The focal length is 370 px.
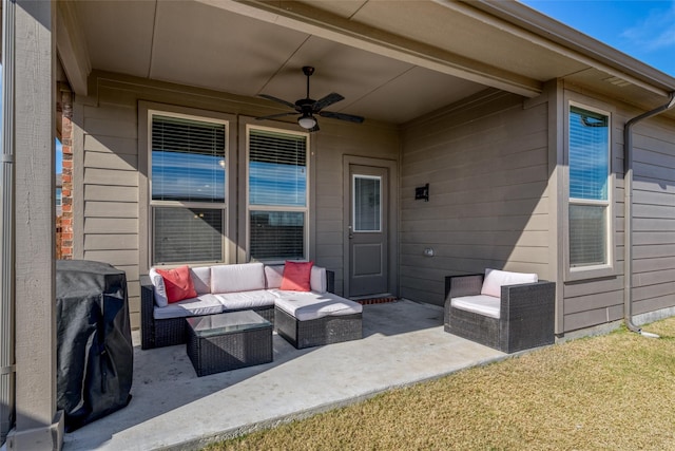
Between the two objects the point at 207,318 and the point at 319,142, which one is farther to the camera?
the point at 319,142

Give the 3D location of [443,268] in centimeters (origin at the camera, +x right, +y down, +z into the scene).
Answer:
(157, 64, 545)

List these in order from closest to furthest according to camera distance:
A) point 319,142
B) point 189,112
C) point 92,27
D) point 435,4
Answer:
point 435,4, point 92,27, point 189,112, point 319,142

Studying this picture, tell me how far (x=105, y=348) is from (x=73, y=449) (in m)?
0.55

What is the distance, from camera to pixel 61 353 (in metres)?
2.20

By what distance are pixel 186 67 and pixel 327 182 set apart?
246 centimetres

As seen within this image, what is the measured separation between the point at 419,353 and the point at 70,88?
4648mm

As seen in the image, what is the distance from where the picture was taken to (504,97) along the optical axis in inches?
180

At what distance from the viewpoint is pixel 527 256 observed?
14.1 feet

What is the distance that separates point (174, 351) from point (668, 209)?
6.89 meters

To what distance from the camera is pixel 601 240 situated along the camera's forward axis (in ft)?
14.9

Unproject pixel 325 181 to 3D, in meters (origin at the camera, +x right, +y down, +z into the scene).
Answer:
(-0.19, -0.68, 5.67)

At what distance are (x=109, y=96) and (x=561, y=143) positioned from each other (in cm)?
510

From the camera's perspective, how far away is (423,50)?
3363 mm

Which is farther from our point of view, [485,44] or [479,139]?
[479,139]

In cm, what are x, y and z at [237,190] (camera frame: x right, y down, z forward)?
(-134, -47, 495)

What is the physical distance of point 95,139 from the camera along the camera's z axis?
4.16 metres

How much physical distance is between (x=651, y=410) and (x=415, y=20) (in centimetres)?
343

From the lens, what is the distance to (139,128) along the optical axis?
14.3 feet

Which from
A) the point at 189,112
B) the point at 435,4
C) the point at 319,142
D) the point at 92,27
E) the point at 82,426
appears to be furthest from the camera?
the point at 319,142

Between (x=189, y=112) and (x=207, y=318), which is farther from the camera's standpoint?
(x=189, y=112)

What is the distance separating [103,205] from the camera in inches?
165

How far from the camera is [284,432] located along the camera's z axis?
7.61 ft
